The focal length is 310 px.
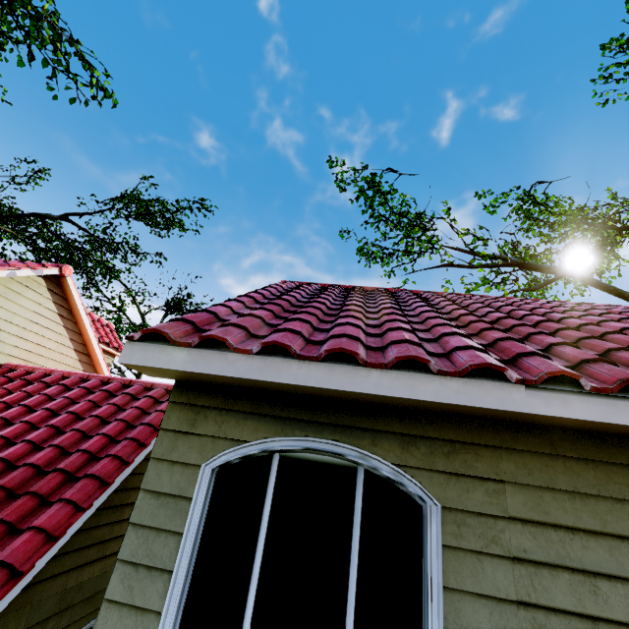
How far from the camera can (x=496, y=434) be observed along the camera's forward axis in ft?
8.68

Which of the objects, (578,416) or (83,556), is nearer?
(578,416)

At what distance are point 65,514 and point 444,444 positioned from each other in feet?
16.4

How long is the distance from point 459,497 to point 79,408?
7.06 meters

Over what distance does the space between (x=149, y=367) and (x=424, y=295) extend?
5.81 m

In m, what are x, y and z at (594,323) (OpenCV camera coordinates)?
(3.70, 0.12, 4.16)

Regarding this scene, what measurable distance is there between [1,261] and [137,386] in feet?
17.0

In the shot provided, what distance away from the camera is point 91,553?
4.96 meters

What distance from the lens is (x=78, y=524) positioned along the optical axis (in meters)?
4.30

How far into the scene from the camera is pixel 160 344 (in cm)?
279

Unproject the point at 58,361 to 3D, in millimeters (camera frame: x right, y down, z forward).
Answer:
(-7683, 1401, 9438)

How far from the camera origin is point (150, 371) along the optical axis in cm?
289

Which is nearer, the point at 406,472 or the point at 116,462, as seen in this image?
the point at 406,472

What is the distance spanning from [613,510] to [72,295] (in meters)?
12.0

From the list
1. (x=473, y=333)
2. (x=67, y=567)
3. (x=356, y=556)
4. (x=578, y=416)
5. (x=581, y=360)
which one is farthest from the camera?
(x=67, y=567)

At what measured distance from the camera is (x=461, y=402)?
7.65ft

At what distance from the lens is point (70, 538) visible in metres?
4.55

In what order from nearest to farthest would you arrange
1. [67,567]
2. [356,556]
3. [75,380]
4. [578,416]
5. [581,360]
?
1. [578,416]
2. [356,556]
3. [581,360]
4. [67,567]
5. [75,380]

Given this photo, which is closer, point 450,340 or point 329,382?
point 329,382

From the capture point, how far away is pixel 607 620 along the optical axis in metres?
2.11

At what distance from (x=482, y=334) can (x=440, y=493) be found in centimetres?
179

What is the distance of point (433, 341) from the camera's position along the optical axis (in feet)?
10.7

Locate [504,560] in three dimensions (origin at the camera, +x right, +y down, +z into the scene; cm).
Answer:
(139, 180, 230)
